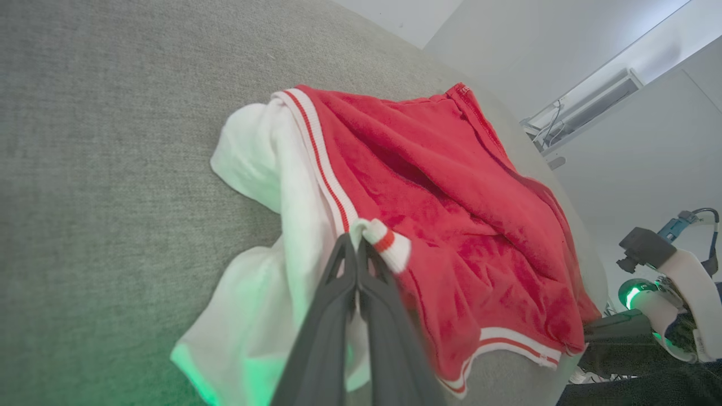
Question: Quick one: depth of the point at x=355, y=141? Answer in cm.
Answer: Close to 16.9 centimeters.

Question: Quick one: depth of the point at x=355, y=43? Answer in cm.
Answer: Close to 26.7 centimeters.

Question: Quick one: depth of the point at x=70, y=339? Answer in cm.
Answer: Close to 8.4 centimeters.

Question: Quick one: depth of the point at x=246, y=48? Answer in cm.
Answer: Close to 18.2 centimeters.

